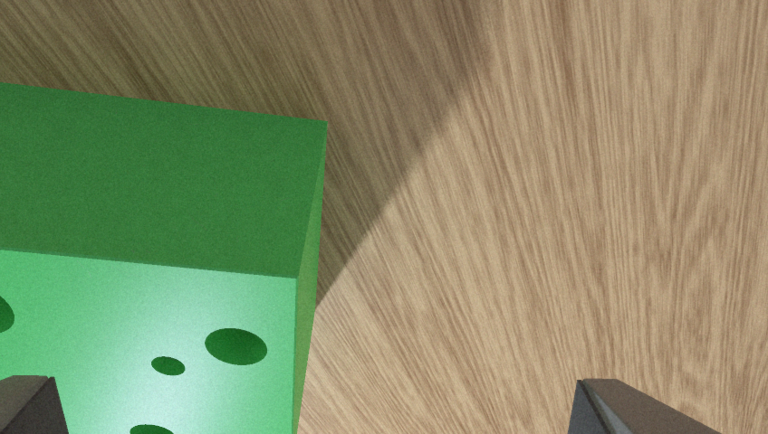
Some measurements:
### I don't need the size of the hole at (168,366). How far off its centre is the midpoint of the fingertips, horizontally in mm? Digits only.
56

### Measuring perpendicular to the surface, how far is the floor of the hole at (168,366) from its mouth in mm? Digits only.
5

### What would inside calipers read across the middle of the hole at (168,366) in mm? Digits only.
9

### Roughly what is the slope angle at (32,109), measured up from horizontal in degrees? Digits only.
90

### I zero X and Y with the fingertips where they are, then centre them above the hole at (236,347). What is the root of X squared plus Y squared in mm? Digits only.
36

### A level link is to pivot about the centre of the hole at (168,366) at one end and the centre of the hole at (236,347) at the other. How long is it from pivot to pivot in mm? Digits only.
22

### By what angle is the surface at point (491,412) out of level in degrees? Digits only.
0

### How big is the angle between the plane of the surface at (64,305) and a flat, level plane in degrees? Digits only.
0

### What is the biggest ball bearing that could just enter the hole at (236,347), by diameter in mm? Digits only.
16

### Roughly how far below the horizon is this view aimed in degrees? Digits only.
50

